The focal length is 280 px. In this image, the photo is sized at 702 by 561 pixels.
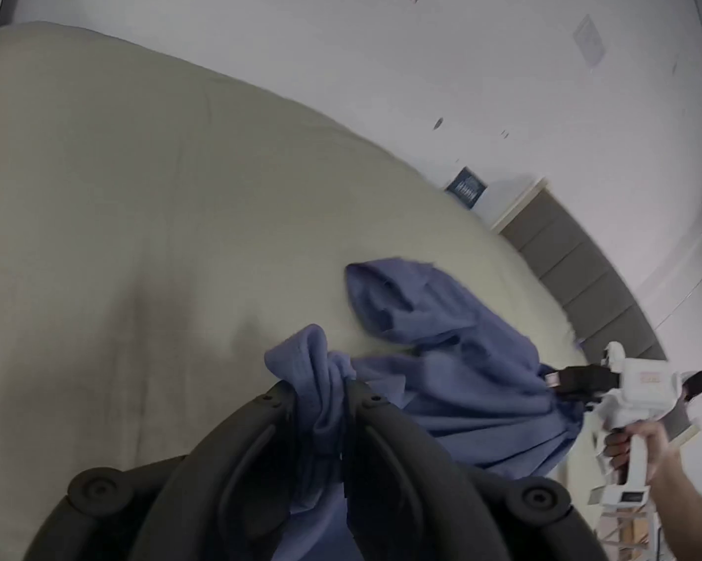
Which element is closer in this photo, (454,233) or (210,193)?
(210,193)

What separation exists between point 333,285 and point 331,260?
0.033m

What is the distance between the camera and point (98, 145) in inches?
6.61

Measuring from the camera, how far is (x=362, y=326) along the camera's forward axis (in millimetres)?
234

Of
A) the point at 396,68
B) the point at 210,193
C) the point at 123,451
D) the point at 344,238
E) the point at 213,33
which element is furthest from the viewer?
the point at 396,68

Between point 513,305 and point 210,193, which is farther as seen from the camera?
point 513,305

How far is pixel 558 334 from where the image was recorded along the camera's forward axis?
0.696 m

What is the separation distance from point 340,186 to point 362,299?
8.81 inches

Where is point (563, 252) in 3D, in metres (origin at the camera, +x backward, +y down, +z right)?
(-0.902, -0.098, 0.840)

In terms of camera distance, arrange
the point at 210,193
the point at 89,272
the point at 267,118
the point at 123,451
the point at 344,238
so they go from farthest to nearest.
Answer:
the point at 267,118 > the point at 344,238 > the point at 210,193 > the point at 89,272 > the point at 123,451

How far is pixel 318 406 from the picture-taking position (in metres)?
0.097

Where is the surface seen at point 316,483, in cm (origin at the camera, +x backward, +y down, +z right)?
(-9.2, 8.1, -1.2)

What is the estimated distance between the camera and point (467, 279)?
18.91 inches

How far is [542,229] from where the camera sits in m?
1.004

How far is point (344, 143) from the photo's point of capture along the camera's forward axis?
0.593 metres

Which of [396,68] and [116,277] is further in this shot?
[396,68]

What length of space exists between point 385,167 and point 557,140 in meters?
0.977

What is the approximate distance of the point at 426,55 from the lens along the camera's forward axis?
0.662 m

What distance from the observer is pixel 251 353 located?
6.39 inches

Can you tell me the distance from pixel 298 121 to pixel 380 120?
40.6 cm

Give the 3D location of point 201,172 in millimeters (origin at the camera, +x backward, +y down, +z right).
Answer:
(-235, -106, -146)

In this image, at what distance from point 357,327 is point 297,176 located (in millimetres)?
224

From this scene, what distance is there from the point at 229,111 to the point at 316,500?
0.494 metres
